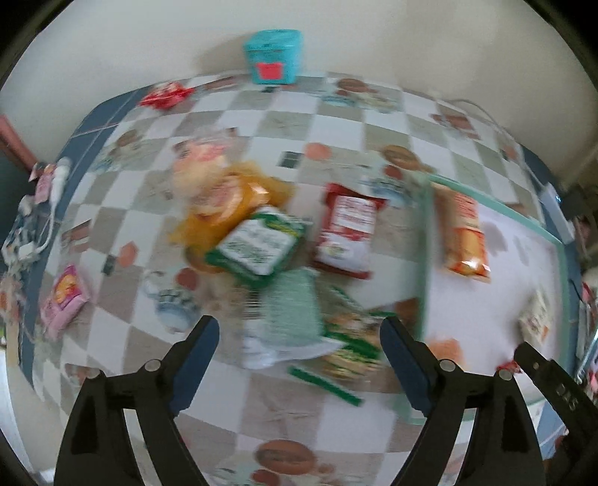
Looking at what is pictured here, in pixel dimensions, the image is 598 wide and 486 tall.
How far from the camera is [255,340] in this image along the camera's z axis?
14.2cm

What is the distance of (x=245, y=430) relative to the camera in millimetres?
150

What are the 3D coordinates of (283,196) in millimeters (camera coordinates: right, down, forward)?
(-13, -51, 190)

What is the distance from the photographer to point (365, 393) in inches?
6.34

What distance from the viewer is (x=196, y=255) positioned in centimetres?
20.3

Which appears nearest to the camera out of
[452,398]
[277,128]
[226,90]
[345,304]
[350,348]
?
[452,398]

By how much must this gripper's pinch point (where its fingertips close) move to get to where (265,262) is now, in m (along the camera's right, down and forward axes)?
(-0.021, -0.031, 0.021)

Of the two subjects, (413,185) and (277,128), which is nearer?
(413,185)

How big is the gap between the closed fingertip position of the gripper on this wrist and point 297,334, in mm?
19

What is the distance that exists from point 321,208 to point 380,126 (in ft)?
0.526

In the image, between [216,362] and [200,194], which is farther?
[200,194]

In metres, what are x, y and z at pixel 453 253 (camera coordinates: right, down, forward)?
(0.137, -0.003, 0.169)

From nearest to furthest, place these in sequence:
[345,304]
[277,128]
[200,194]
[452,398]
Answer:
[452,398] → [345,304] → [200,194] → [277,128]

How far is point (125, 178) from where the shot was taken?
0.240 metres

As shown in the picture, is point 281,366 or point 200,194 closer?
point 281,366

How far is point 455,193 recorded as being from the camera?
0.582 ft

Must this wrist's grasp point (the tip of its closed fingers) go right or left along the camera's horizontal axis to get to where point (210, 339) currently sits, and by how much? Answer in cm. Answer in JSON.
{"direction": "left", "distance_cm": 4.1}

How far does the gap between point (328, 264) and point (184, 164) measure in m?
0.157

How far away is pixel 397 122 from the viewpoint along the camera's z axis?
264 mm

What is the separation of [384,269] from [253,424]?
6.99 inches

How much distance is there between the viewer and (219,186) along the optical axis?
0.175 meters

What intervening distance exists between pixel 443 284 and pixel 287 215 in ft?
0.526

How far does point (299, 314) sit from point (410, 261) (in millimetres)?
120

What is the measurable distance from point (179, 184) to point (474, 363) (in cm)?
33.7

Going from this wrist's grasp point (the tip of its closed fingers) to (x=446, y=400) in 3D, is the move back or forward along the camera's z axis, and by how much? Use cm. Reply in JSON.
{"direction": "back", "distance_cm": 8.0}

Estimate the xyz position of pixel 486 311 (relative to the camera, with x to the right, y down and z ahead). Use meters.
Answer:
(0.199, 0.057, 0.177)

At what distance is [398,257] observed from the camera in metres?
0.200
